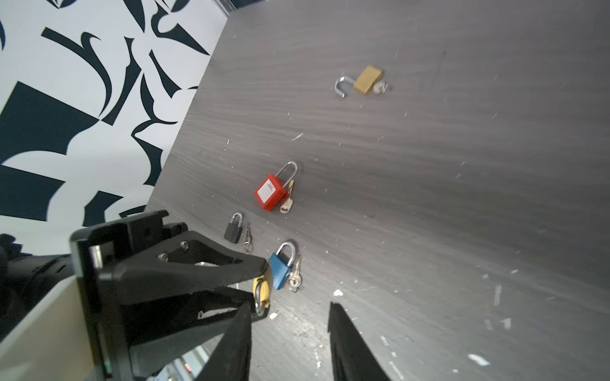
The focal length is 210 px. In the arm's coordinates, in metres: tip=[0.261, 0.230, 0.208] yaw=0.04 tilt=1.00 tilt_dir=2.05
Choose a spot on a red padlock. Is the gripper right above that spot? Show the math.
Red padlock: at (270, 193)
Going straight down, the gripper lands at: (383, 297)
Offset right in the image ≈ -0.146 m
Offset up in the image ≈ 0.144 m
Image right, in the arm's axes = (cos(yaw), sin(yaw)) = (cos(0.04), sin(0.04)) = (0.999, 0.040)
Image up, in the arm's axes = (-sin(yaw), cos(yaw)) = (-0.040, 0.999)
Move = offset right × image right + offset up × image up = -0.146 × (0.999, 0.040) + 0.144 × (-0.040, 0.999) = (-0.152, 0.138) m
New position = tip + move = (0.261, 0.230) + (-0.152, 0.138) = (0.109, 0.368) m
Distance to move = √((-0.152)² + 0.138²) = 0.205 m
Lined up (within 0.02 m)? 0.205 ≥ 0.02, so no
